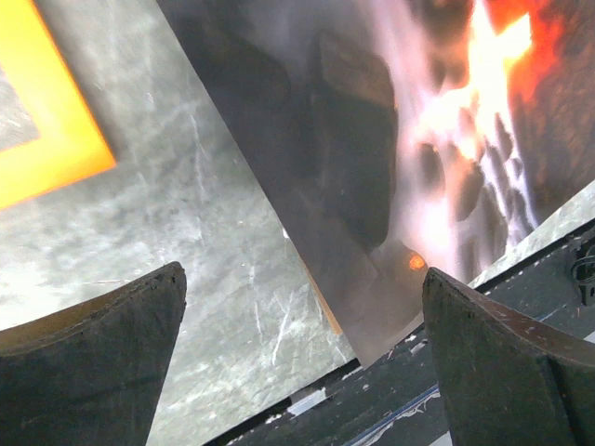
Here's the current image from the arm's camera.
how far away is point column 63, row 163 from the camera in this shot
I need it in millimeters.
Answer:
178 millimeters.
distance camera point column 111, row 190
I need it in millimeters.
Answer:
It's roughly 205 millimeters from the lens.
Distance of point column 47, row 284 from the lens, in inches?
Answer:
Estimated at 8.0 inches.
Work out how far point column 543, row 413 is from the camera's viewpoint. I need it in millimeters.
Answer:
66 millimeters or so.
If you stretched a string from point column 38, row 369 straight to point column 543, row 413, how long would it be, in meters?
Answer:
About 0.090 meters.
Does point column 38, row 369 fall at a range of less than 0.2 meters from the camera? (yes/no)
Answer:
Yes.
